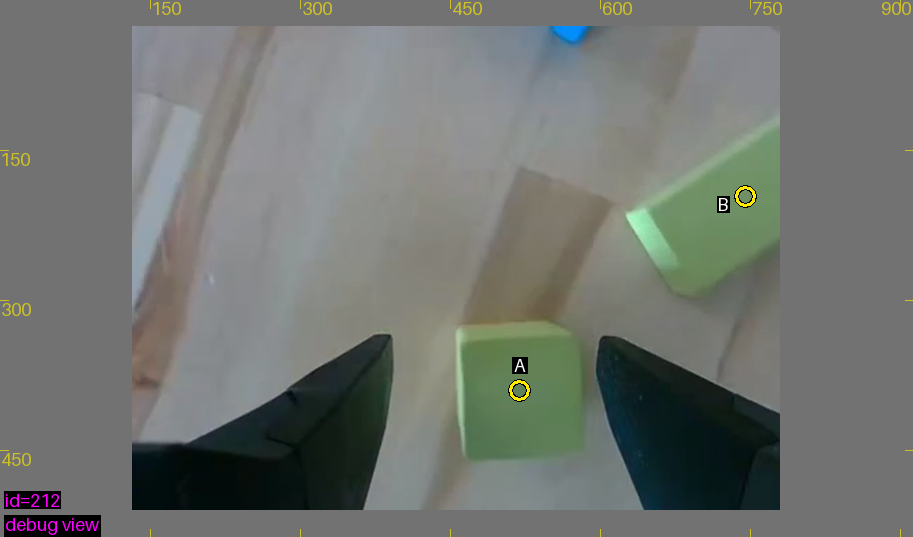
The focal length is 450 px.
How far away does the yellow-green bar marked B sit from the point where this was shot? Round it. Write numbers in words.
Thirteen centimetres.

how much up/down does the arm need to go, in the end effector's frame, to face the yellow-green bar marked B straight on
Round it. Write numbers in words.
Three centimetres up.

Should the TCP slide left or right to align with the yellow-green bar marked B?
Right.

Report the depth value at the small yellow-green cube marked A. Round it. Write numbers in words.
Eleven centimetres.

